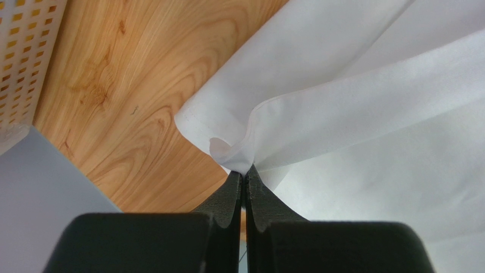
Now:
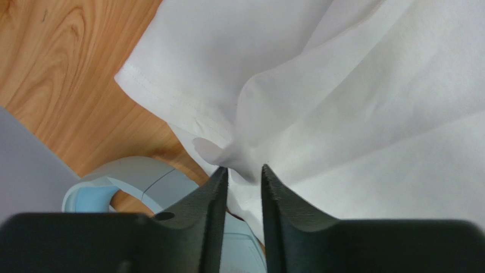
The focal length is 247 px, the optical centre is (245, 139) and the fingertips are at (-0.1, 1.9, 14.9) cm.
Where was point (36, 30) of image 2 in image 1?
[125, 120]
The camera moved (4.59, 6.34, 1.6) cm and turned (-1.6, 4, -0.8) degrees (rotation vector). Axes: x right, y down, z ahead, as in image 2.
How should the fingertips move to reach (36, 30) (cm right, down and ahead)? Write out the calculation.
Same point in image 1: (125, 120)
Lens distortion: small
Without the rotation = (125, 120) rotated by (1.6, -4, 0.8) degrees = (103, 110)
Disparity in y = 110 - 30 = 80 px
Pixels from centre = 110 - 139 = -29 px
Depth = (focal length * move down - pixels from centre * move ahead) / disparity = (247 * 6.34 - (-29) * 1.6) / 80 = (1565.98 - (-46.4)) / 80 = 1612.38 / 80 = 20.2 cm
Right of the camera: about -17.4 cm
Down from the camera: about -9.0 cm
From the fingertips = (right, down, depth) - fingertips = (-17.4, -9.0, 20.2) - (-0.1, 1.9, 14.9) = (-17.3, -10.9, 5.3) cm
Between the fingers? no
